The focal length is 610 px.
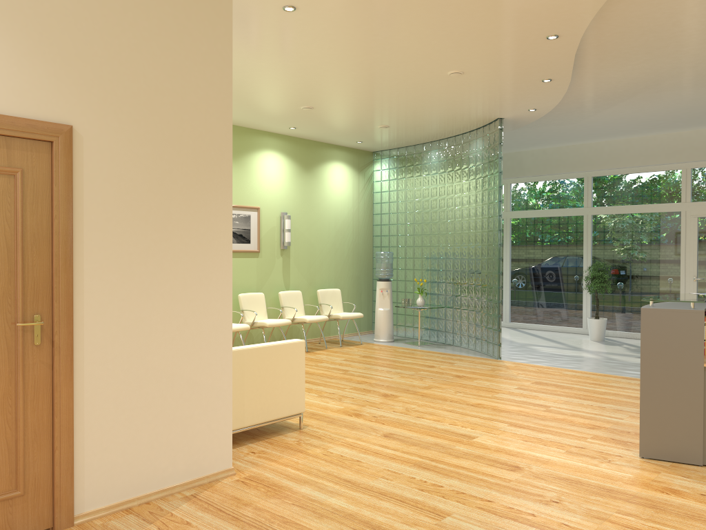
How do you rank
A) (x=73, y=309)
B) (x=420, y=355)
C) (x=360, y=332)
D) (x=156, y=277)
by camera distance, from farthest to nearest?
(x=360, y=332)
(x=420, y=355)
(x=156, y=277)
(x=73, y=309)

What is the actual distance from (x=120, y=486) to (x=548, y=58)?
17.0 ft

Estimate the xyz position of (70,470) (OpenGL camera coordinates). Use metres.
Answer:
(-1.49, -1.08, -3.23)

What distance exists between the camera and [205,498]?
11.9ft

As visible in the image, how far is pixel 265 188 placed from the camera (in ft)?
30.9

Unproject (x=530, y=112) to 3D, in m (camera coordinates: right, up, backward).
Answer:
(2.37, 2.03, -8.15)

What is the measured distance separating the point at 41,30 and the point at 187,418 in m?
2.31

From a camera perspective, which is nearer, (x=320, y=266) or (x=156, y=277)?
(x=156, y=277)

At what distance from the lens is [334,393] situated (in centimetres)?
642

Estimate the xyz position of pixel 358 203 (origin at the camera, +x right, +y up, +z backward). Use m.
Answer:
(0.09, 1.11, -11.01)

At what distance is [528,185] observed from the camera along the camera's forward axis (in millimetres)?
12065

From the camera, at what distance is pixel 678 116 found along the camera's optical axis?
9.02 meters

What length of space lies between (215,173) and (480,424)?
121 inches

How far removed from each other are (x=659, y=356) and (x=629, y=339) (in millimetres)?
6923

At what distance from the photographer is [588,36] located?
5.72 m

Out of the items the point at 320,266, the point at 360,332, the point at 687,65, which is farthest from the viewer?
the point at 360,332

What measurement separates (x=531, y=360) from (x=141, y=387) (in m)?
6.18

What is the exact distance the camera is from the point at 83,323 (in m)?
3.29

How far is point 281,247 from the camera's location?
965cm

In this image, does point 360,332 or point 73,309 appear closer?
point 73,309

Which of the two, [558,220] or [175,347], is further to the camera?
[558,220]

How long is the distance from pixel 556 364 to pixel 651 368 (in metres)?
3.89

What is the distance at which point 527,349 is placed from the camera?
9449mm
